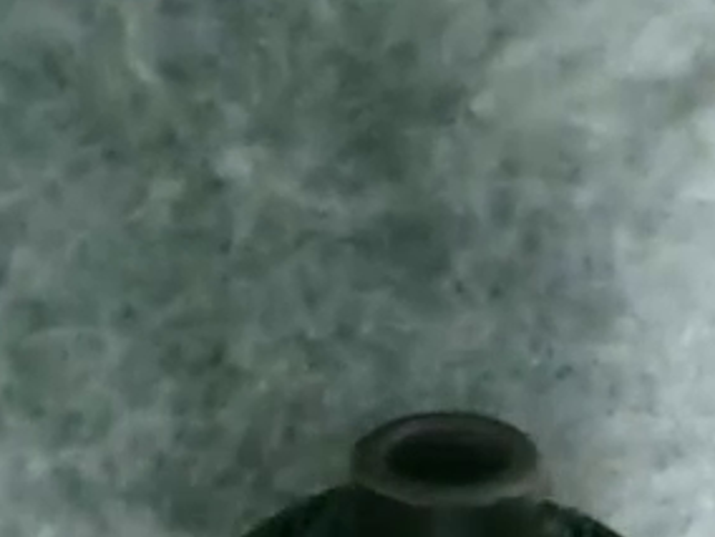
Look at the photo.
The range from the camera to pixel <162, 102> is 13.4 cm.
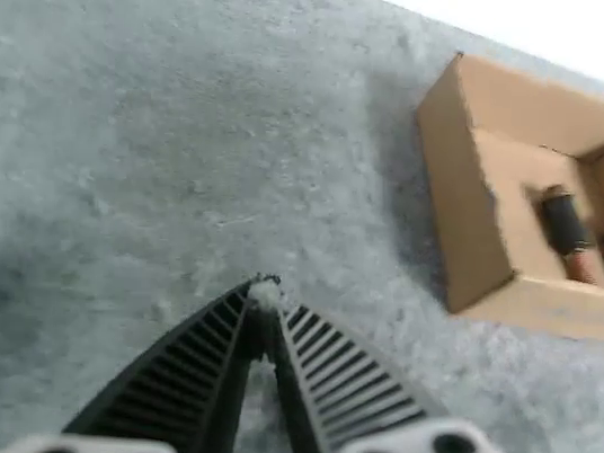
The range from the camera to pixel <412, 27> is 39.9 cm.
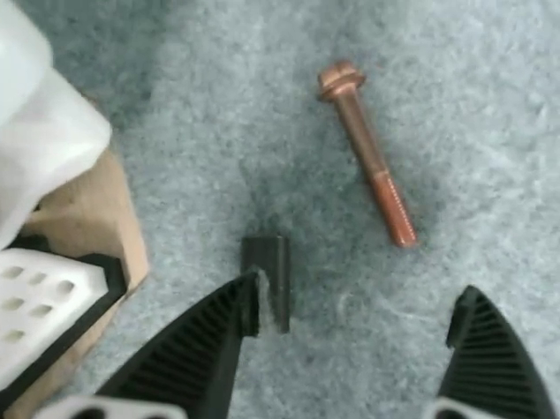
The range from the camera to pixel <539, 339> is 15.0 cm.
